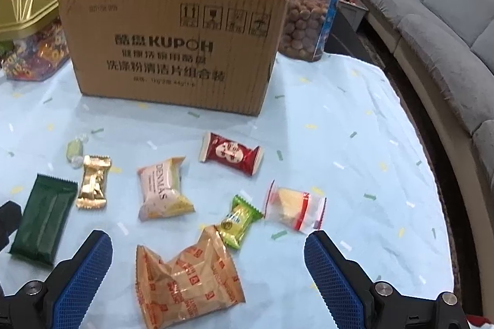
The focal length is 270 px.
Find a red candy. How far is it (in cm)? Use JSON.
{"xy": [217, 148], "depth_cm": 25.9}
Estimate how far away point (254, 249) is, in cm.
21.7
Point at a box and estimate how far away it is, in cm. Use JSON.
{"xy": [181, 32], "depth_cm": 23.2}
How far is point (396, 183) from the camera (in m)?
0.264
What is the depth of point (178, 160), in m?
0.247
